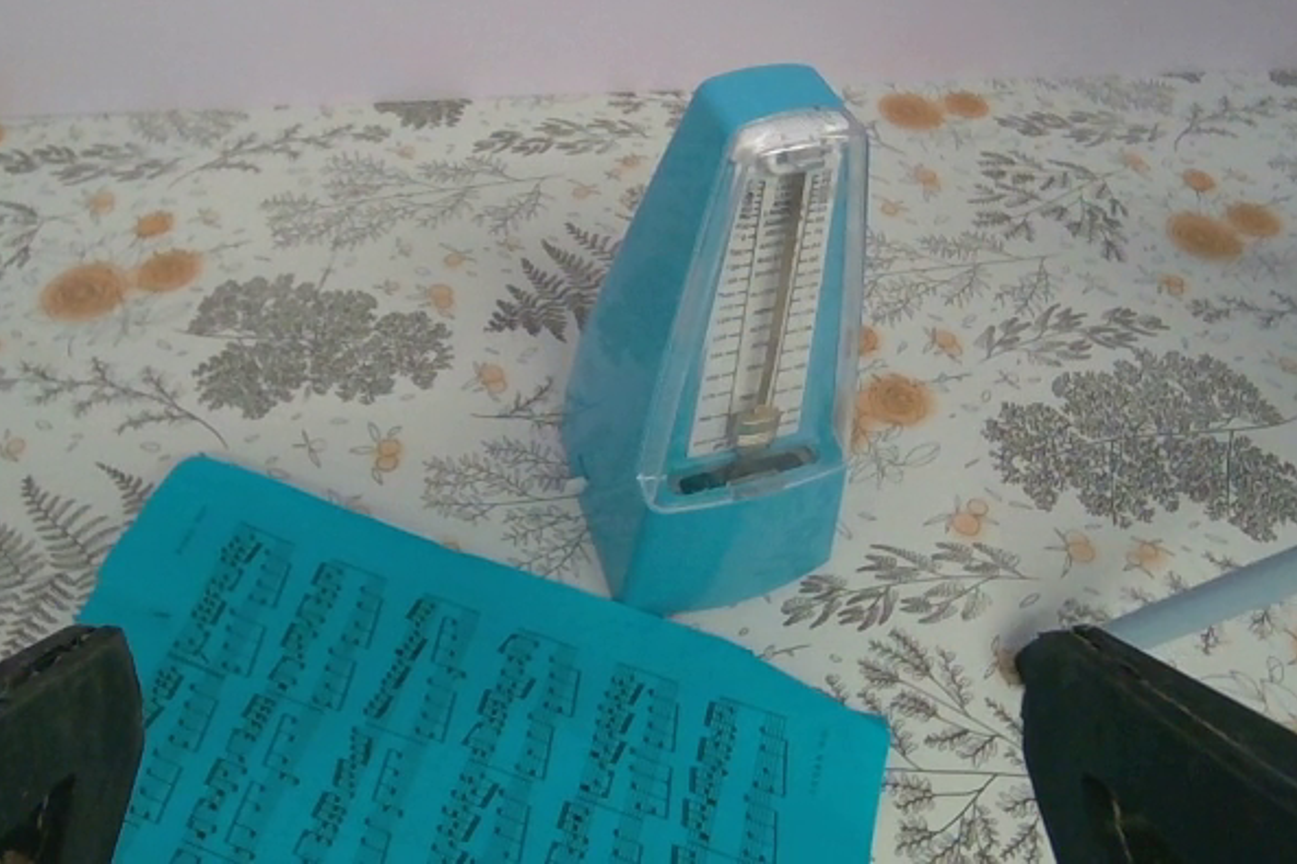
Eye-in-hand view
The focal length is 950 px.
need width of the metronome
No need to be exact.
0.10 m

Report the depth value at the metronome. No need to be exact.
0.31 m

